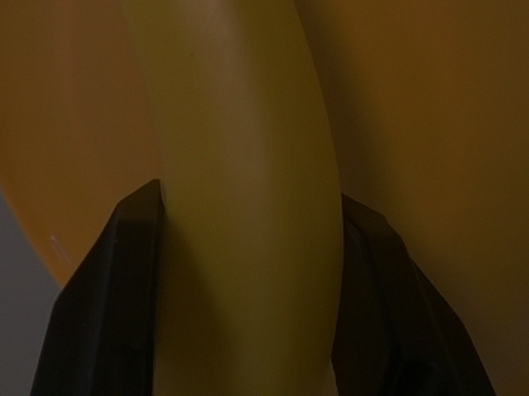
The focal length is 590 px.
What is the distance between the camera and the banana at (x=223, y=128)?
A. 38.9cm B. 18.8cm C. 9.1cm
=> C
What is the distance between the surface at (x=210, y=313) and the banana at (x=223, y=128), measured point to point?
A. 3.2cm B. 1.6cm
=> A
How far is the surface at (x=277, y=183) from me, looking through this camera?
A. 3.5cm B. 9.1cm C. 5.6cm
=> B
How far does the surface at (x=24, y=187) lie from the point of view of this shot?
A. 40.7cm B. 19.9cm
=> B
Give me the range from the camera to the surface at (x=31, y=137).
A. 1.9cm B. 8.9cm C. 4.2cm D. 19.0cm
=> D
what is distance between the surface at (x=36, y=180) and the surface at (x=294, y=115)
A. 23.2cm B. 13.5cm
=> B
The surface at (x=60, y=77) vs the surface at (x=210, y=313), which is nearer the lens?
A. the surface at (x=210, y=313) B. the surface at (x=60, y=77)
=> A
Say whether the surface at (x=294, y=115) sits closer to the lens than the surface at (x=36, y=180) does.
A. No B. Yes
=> B
